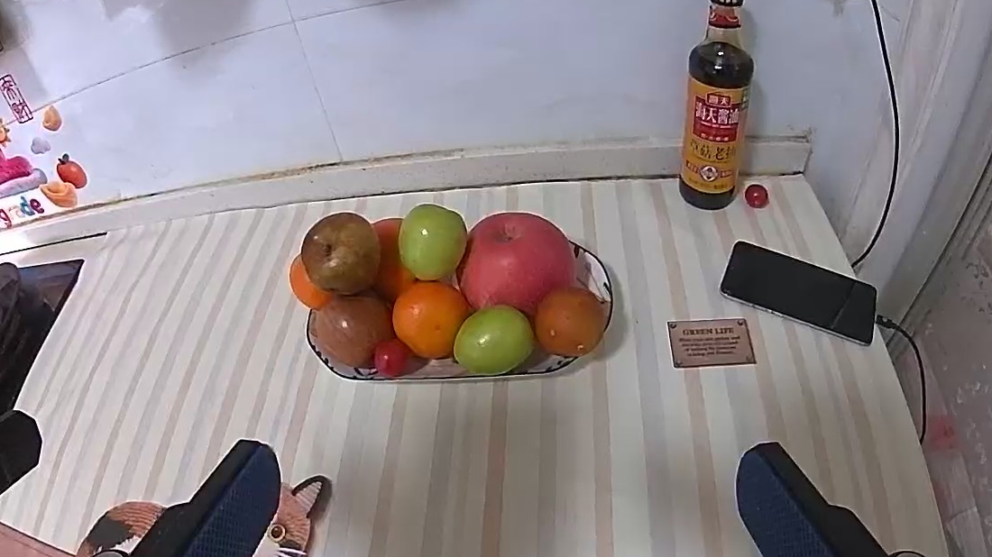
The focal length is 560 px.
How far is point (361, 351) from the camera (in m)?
0.440
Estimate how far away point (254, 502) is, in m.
0.098
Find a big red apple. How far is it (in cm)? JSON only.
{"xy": [518, 258], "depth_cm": 43.2}
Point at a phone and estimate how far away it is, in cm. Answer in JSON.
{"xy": [763, 278], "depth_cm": 48.4}
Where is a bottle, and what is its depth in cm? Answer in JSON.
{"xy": [718, 87], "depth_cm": 45.6}
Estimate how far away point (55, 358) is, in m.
0.534
